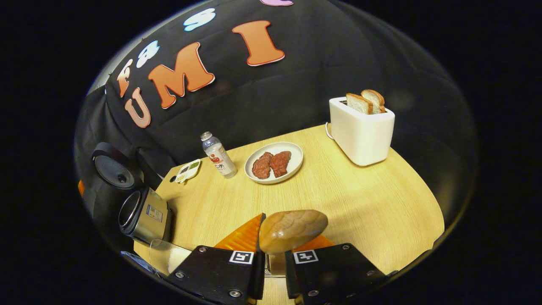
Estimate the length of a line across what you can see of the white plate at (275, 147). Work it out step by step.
Actual span: about 19.6 cm
Opposite edges: (245, 172), (302, 153)
Span in the image = sqrt((302 - 245)^2 + (172 - 153)^2) = 60 px
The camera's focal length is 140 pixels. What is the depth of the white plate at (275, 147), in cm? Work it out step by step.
Distance = focal length * actual span / span in the image = 140 * 19.6 / 60 = 45.7 cm
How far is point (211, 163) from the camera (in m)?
0.606
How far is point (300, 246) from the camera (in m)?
0.076
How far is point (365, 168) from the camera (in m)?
0.294
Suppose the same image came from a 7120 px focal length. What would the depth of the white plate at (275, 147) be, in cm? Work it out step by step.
Distance = focal length * actual span / span in the image = 7120 * 19.6 / 60 = 2325.9 cm
